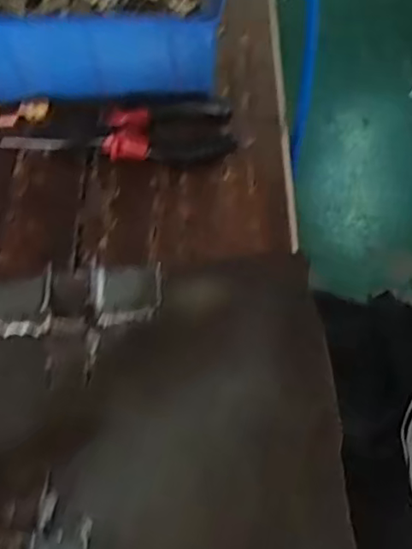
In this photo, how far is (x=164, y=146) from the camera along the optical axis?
435 mm

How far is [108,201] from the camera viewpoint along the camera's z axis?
1.400ft

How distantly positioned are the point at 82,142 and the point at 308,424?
24.5cm

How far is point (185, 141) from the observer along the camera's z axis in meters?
0.437

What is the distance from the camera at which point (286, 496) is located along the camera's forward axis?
12.50 inches

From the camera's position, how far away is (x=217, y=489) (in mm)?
321

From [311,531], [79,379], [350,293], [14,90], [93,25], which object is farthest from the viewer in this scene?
[350,293]

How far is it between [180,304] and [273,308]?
0.179 ft

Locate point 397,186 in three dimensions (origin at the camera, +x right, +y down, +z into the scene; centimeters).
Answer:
(40.8, -18.8, 130.4)

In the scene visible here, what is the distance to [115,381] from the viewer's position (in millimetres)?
348

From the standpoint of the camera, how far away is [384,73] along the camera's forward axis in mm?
1399

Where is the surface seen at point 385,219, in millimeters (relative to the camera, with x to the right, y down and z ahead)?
(372, -116, 1278)

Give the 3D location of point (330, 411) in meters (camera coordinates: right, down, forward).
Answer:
(0.067, 0.073, 0.334)

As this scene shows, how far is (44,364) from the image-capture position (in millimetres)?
355

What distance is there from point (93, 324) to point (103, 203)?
4.06 inches

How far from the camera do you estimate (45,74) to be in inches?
17.15

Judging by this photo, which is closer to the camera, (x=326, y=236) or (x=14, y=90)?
(x=14, y=90)

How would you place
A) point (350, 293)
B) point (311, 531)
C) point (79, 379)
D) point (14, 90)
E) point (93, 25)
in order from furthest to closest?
1. point (350, 293)
2. point (14, 90)
3. point (93, 25)
4. point (79, 379)
5. point (311, 531)

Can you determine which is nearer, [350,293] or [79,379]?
[79,379]

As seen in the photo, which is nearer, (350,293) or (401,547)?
(401,547)

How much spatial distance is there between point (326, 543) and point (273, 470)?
42 millimetres

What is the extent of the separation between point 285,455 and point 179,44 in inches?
10.48

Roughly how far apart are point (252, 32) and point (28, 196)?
0.221 meters
